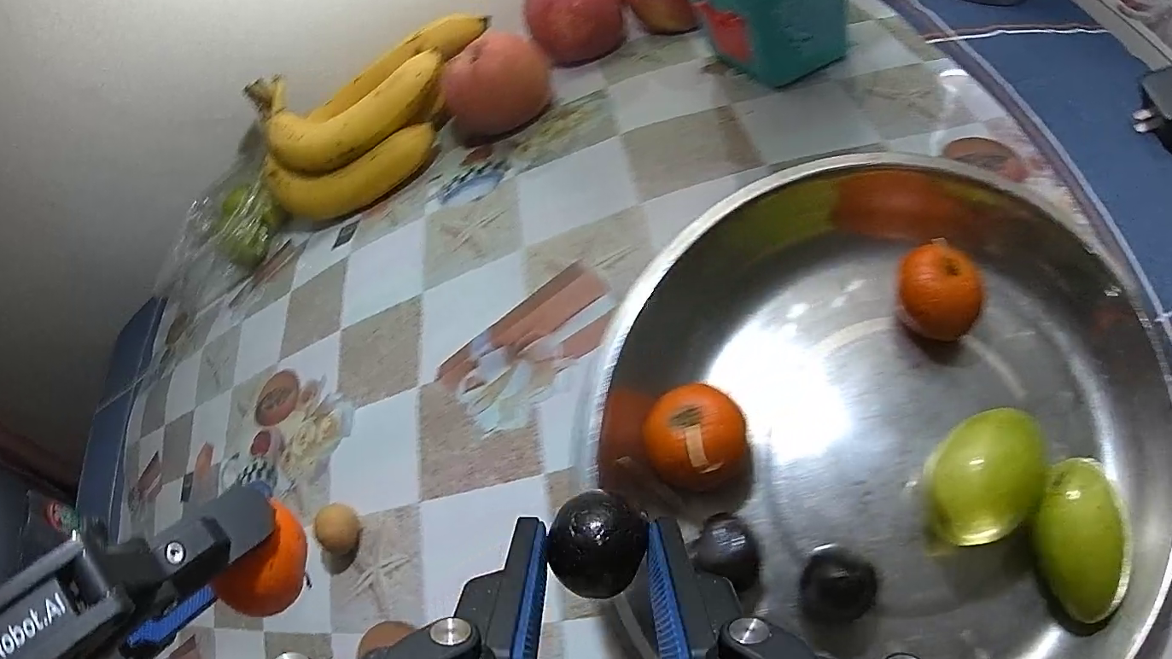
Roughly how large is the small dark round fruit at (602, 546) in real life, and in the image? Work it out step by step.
Physical size ≈ 2.3 cm
Edges: (551, 525), (640, 563)
Size in pixels = √((640 - 551)² + (563 - 525)²) = 97 px
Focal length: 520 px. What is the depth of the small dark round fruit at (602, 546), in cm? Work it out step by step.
Depth = focal length · physical size / size in pixels = 520 · 2.3 / 97 = 12.3 cm
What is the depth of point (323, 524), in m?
0.229
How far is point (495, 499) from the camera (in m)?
0.222
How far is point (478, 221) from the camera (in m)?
0.292
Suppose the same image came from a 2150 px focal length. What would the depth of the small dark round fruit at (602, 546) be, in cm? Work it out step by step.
Depth = focal length · physical size / size in pixels = 2150 · 2.3 / 97 = 51.0 cm
